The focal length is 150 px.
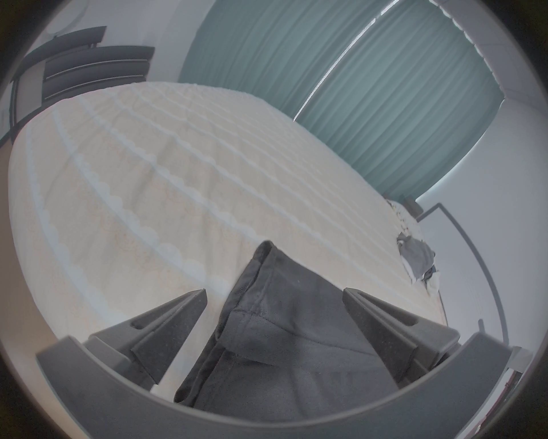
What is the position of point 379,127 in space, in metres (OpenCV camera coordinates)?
(1.046, -0.911, 1.128)

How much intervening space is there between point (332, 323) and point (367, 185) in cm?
116.7

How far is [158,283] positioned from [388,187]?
80.39 inches

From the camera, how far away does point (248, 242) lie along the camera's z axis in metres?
0.18

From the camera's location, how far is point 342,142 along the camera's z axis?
1.34 metres

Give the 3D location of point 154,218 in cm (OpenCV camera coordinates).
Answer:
(-12.4, -0.1, 12.9)

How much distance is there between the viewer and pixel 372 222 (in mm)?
524

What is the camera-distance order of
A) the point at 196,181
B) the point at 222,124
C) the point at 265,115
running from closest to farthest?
the point at 196,181 → the point at 222,124 → the point at 265,115

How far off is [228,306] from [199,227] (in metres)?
0.09

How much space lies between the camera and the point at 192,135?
0.24 metres

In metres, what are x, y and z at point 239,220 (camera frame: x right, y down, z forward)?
(-0.044, 0.000, 0.192)

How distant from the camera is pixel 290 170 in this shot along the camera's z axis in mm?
367

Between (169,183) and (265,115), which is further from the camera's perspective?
(265,115)

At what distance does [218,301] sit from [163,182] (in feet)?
0.50

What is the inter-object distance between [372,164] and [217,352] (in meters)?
1.84

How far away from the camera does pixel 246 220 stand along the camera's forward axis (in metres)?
0.20

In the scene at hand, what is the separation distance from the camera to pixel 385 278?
0.32m

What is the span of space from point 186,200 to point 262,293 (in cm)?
13.7

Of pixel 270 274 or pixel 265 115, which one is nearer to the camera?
pixel 270 274

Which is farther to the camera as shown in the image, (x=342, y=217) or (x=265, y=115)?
(x=265, y=115)

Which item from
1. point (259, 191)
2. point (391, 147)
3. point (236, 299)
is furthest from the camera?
point (391, 147)

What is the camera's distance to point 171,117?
0.24 meters

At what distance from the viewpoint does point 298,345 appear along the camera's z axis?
4.54 inches
